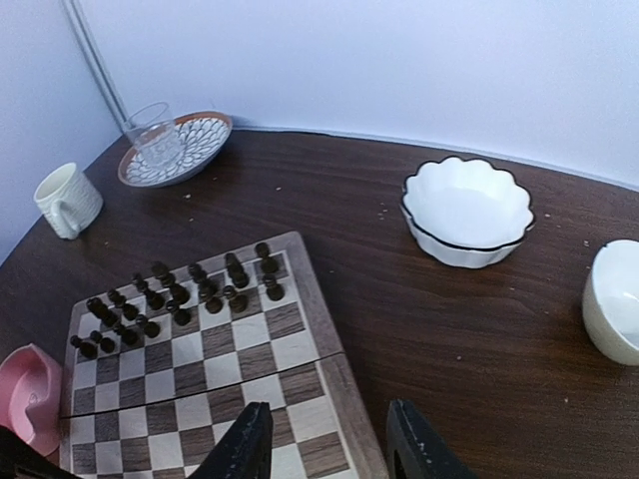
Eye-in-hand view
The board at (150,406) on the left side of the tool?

Yes

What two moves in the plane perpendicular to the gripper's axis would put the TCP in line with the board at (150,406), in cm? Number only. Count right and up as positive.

[-15.0, -14.0]

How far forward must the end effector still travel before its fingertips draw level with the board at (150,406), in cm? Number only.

9.6

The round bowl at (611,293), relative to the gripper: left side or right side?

right

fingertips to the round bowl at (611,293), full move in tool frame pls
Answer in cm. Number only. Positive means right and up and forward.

[27.2, -5.9, 13.6]

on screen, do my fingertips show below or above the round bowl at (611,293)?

Below

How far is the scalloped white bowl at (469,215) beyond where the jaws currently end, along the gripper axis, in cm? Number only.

27.1

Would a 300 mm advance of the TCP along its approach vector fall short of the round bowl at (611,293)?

No

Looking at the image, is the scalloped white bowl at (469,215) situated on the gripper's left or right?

right

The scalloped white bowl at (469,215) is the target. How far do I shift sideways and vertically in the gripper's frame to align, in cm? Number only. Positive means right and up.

[15.9, -3.2]

